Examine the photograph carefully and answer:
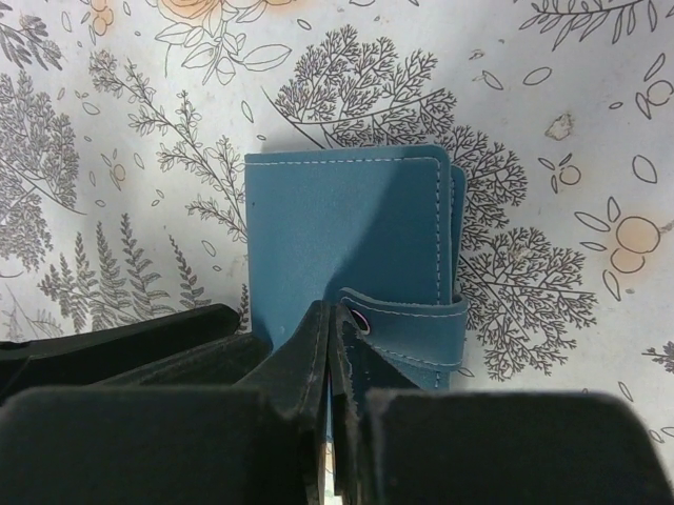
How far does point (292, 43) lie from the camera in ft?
0.520

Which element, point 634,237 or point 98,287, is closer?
point 634,237

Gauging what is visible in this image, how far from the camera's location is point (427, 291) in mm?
133

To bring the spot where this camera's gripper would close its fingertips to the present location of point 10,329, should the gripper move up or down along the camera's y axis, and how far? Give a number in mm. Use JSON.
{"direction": "down", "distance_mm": 28}

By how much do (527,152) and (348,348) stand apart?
81 mm

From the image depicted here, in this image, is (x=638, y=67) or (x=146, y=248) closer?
(x=638, y=67)

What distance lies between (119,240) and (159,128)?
6.0 centimetres

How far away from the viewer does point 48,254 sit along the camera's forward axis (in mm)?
243

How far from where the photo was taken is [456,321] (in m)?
0.134

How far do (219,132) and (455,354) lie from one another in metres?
0.120

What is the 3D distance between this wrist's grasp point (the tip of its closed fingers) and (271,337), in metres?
0.032

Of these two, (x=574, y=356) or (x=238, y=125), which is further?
(x=238, y=125)

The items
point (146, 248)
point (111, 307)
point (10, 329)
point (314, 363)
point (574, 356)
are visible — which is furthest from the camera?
point (10, 329)

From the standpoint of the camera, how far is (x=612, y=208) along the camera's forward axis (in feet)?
0.419

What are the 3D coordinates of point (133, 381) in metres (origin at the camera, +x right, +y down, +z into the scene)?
(-0.064, 0.040, 0.141)

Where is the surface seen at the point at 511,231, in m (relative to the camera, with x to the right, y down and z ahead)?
(0.054, -0.006, 0.141)

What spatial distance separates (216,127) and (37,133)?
0.373ft

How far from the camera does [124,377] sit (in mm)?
142

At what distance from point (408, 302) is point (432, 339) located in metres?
0.013

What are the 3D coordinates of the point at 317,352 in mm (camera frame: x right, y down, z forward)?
(-4, 22, 99)

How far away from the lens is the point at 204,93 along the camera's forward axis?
0.178 meters

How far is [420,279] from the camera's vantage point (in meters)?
0.133

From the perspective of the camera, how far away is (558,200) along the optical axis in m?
0.133

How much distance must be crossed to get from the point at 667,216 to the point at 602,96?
1.45 inches

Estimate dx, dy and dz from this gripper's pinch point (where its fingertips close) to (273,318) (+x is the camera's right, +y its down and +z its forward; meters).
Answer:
(-0.021, 0.004, 0.018)

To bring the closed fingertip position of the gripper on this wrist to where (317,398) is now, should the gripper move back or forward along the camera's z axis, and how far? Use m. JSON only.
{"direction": "back", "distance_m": 0.074}

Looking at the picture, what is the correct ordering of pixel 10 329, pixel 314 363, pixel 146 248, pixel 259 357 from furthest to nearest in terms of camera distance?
pixel 10 329 → pixel 146 248 → pixel 259 357 → pixel 314 363
